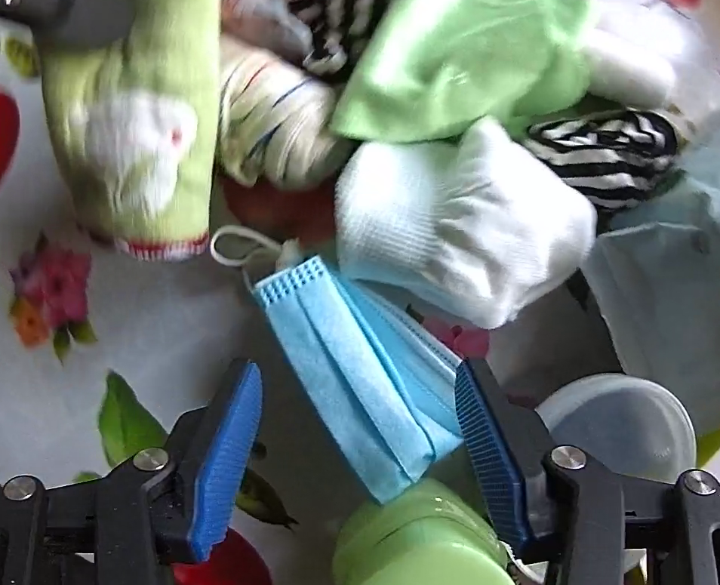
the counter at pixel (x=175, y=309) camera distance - 17.9 centimetres.
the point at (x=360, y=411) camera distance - 14.6 centimetres.
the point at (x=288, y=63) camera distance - 14.6 centimetres.
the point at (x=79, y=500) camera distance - 6.7 centimetres.
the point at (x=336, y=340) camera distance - 14.6 centimetres.
